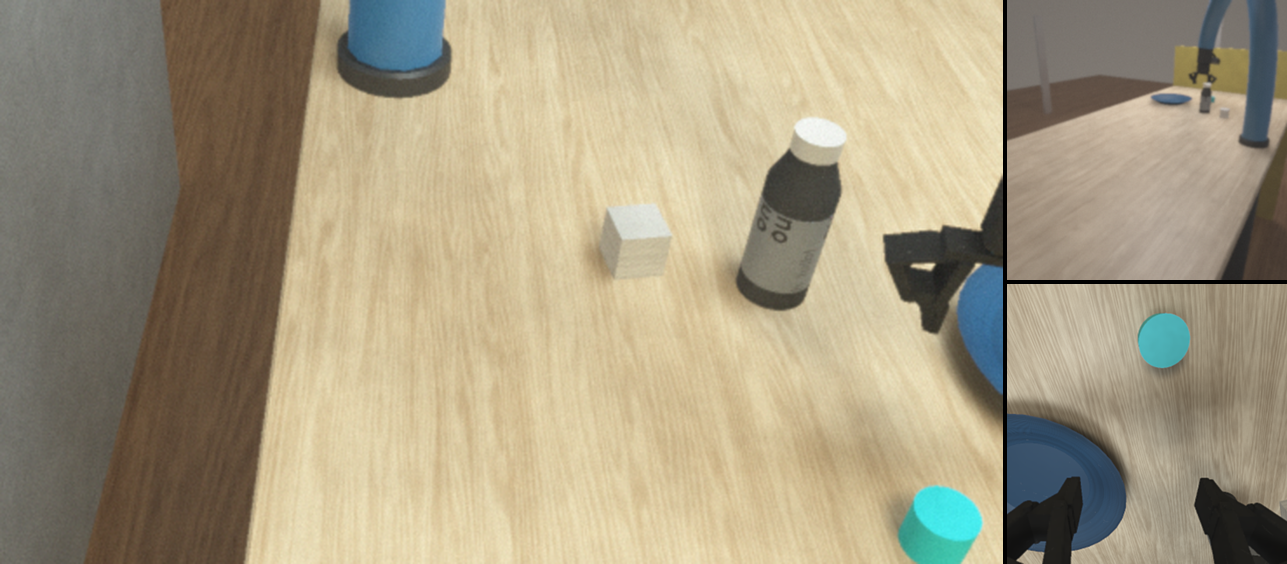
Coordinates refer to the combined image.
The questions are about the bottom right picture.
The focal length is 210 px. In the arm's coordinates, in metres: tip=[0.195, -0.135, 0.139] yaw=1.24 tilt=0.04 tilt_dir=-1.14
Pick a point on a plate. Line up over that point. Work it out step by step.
Plate: at (1024, 470)
Going straight down, the gripper lands at: (1136, 422)
Error right in the picture ≈ -0.121 m
Error up in the picture ≈ -0.061 m
Picture right, in the arm's axes = (cos(yaw), sin(yaw)) = (cos(1.24), sin(1.24)) = (0.325, 0.946)
Picture up, in the arm's axes = (-sin(yaw), cos(yaw)) = (-0.946, 0.325)
Move = error right × picture right + error up × picture up = -0.121 × (0.325, 0.946) + (-0.061) × (-0.946, 0.325) = (0.018, -0.134) m
New position = tip + move = (0.195, -0.135) + (0.018, -0.134) = (0.213, -0.269) m
Length of the move = √(0.018² + (-0.134)²) = 0.135 m
Lined up to begin with (within 0.02 m)? 0.135 ≥ 0.02, so no
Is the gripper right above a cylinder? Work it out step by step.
Cylinder: at (1163, 340)
Going straight down, the gripper lands at: (1136, 422)
Error right in the picture ≈ 0.016 m
Error up in the picture ≈ 0.077 m
Picture right, in the arm's axes = (cos(yaw), sin(yaw)) = (cos(1.24), sin(1.24)) = (0.325, 0.946)
Picture up, in the arm's axes = (-sin(yaw), cos(yaw)) = (-0.946, 0.325)
Move = error right × picture right + error up × picture up = 0.016 × (0.325, 0.946) + 0.077 × (-0.946, 0.325) = (-0.068, 0.040) m
New position = tip + move = (0.195, -0.135) + (-0.068, 0.040) = (0.127, -0.095) m
Length of the move = √((-0.068)² + 0.040²) = 0.079 m
Lined up (within 0.02 m)? 0.079 ≥ 0.02, so no
